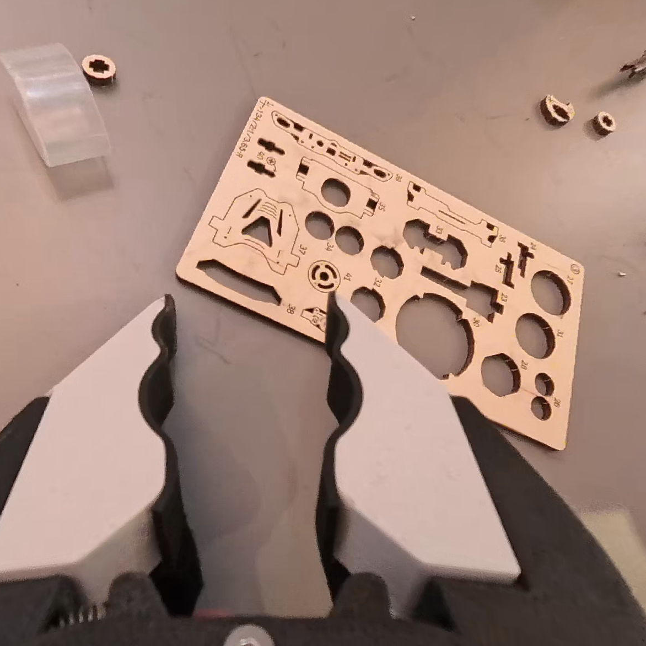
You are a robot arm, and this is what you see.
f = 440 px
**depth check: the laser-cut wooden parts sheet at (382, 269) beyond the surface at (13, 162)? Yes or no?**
Yes.

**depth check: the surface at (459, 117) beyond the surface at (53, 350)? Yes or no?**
Yes.

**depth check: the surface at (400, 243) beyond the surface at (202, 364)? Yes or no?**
Yes.

